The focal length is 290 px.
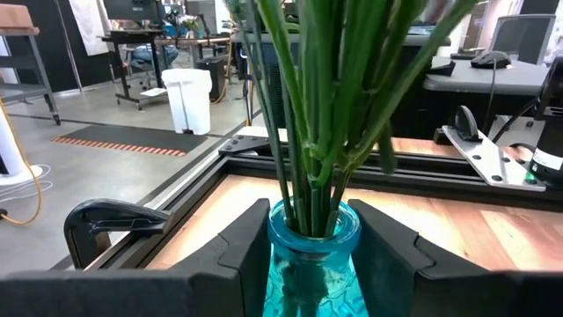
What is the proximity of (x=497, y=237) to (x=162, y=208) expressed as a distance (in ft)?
0.950

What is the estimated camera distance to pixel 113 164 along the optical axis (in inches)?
88.81

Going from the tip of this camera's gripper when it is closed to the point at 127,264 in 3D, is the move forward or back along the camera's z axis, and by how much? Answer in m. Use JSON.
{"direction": "forward", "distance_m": 0.087}

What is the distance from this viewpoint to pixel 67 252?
1.388 meters

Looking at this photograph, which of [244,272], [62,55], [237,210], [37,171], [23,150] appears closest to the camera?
[244,272]

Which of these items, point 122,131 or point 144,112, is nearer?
point 122,131

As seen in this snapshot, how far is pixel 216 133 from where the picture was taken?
2.877m

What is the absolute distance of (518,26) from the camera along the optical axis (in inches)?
111.75

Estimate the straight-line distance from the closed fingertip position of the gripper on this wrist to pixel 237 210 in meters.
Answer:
0.178

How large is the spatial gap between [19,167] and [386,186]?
8.766ft

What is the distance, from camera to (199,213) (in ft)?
0.888

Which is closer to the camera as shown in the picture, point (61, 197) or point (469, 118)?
point (469, 118)

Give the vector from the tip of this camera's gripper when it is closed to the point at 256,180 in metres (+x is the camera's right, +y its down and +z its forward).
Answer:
(-0.042, 0.003, 0.220)

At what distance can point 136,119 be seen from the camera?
3266mm

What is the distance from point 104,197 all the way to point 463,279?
2.156m

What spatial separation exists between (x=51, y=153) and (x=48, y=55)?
2.223 metres

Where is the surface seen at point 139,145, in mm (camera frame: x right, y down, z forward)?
(-1316, -141, 2582)

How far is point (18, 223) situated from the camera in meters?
1.593

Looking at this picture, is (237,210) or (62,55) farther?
(62,55)

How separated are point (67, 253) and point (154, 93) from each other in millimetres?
2814

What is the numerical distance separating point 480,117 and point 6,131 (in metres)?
2.669

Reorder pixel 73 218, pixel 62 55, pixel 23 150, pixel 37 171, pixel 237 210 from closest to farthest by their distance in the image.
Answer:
1. pixel 73 218
2. pixel 237 210
3. pixel 37 171
4. pixel 23 150
5. pixel 62 55

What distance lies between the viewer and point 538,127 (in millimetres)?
294

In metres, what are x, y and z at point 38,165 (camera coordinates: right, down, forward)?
(-1.955, 0.031, 2.241)

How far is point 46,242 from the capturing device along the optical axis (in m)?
1.454

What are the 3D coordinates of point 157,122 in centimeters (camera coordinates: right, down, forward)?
(-139.5, -42.4, 314.2)

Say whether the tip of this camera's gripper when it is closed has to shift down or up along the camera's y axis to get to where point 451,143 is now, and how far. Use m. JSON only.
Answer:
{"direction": "up", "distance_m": 0.046}
